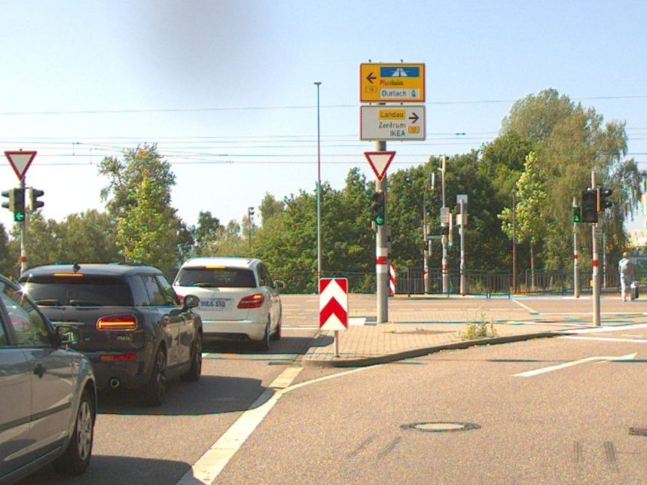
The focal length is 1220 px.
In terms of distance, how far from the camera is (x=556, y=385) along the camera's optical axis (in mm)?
15177

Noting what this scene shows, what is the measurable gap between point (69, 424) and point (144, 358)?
434 cm

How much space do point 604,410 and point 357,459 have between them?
376 centimetres

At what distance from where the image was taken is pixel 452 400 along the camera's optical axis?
13.7 metres

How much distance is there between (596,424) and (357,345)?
9.83m

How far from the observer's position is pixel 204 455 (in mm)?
9876

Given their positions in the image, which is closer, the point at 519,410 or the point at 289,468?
the point at 289,468

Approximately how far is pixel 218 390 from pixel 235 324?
5572 mm

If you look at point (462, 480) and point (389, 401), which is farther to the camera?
point (389, 401)

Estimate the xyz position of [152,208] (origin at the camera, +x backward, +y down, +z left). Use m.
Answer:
(-75.25, -1.93, 10.36)

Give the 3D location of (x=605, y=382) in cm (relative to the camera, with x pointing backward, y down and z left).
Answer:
(-1557, 173, -366)

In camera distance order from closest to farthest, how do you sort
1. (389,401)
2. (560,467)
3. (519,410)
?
(560,467) < (519,410) < (389,401)

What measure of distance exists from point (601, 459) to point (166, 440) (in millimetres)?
3821

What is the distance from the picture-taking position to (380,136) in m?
30.5

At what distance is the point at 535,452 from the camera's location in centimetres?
970

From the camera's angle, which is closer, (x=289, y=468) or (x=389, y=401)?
(x=289, y=468)

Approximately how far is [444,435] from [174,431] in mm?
2498

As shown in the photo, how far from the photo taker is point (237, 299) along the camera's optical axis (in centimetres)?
2058

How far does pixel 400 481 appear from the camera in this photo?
8532 mm

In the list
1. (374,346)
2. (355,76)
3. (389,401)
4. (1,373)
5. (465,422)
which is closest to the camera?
(1,373)

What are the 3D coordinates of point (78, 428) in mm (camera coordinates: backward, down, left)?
(-8824, 1269, 1740)

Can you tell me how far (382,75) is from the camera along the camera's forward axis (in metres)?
30.6

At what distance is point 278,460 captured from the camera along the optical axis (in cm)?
959
